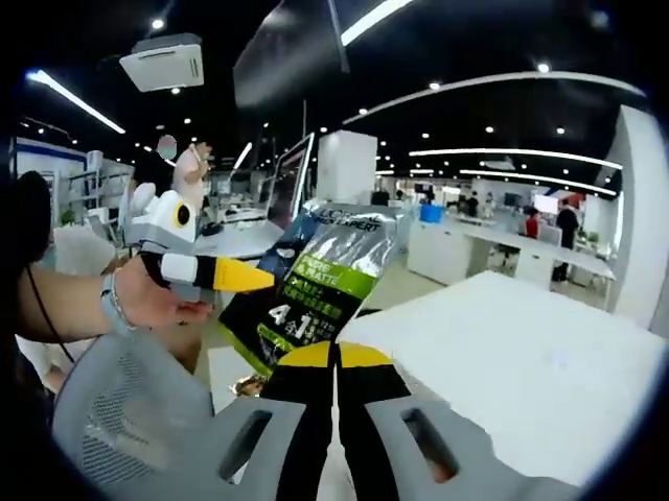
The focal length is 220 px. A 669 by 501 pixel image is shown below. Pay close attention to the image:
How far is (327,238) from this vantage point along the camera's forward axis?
16.5cm

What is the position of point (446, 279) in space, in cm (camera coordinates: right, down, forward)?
(140.7, 41.3, 254.8)

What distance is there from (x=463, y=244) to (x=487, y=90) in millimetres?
2234

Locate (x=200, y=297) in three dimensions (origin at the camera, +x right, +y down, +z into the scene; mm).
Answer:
(-118, 44, 162)

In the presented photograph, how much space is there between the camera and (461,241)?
2.34 m

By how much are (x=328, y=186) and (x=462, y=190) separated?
3391 millimetres

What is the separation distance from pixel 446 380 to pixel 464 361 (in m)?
0.07

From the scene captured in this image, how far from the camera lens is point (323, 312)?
13.7cm

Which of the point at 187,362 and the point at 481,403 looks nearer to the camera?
the point at 481,403

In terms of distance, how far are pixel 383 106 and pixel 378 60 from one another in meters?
1.24

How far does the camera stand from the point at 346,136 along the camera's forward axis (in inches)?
163.92

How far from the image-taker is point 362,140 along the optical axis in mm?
4332

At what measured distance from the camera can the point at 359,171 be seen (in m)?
4.42

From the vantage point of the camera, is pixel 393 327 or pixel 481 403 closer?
pixel 481 403

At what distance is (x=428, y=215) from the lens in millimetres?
2849

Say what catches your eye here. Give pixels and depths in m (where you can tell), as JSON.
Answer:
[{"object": "flat foil pouch", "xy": [319, 282], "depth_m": 0.147}, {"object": "white worktop", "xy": [523, 355]}]

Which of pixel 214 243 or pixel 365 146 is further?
pixel 365 146

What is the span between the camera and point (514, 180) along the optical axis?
387.5cm
